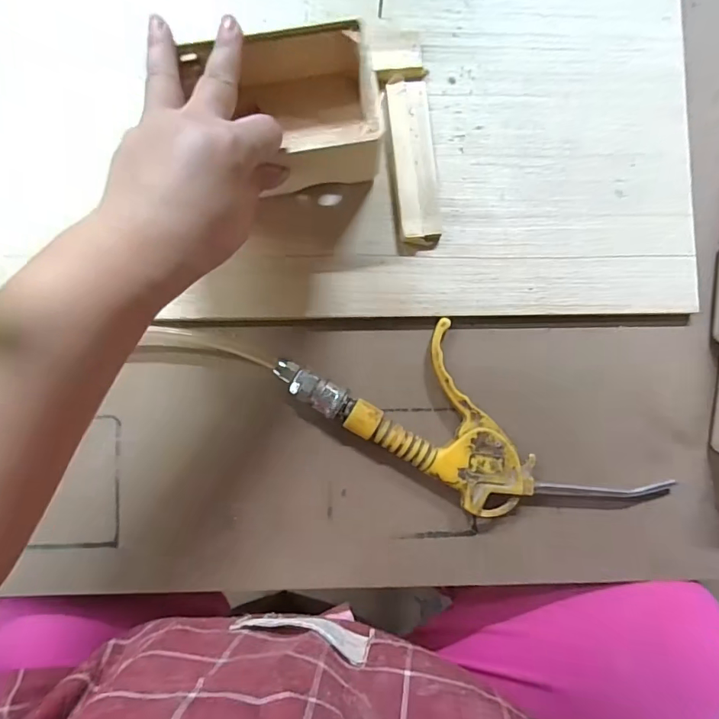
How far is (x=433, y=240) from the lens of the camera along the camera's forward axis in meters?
0.302

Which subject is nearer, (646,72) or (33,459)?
(33,459)

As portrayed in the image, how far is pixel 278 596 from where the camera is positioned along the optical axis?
375mm

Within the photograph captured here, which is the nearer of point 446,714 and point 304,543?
point 446,714

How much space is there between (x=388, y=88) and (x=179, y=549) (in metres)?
0.335

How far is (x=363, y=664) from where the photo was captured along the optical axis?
0.201 m

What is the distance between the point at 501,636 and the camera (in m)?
0.324

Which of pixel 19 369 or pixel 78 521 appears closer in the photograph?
pixel 19 369

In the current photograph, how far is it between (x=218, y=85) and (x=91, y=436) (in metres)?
0.225

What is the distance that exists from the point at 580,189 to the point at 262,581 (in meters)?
0.339

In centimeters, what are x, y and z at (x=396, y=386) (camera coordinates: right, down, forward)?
(2.5, 1.8, 30.7)

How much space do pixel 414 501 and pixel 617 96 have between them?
1.011 ft

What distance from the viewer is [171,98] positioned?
0.229m

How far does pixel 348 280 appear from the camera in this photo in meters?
0.302

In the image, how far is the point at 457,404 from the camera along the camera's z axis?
0.967ft

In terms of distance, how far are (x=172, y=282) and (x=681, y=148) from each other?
0.341m

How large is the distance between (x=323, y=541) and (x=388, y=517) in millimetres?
46

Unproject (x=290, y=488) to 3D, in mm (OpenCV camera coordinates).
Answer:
(-46, 86, 303)

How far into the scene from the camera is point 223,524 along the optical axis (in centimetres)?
30.2

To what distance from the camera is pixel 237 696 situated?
5.74 inches

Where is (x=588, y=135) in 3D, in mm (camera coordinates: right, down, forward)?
(156, -153, 311)
